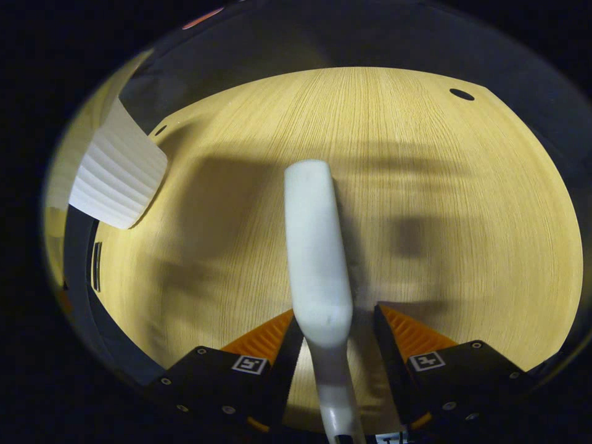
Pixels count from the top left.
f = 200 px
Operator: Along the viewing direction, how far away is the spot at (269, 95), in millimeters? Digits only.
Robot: 284
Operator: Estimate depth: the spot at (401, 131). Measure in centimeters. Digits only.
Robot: 17.9
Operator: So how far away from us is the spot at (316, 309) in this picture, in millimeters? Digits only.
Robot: 98
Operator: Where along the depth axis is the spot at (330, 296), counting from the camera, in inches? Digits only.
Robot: 3.9
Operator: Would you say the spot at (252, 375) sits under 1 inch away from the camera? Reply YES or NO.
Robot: NO
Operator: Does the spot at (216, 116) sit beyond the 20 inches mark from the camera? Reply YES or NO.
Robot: NO
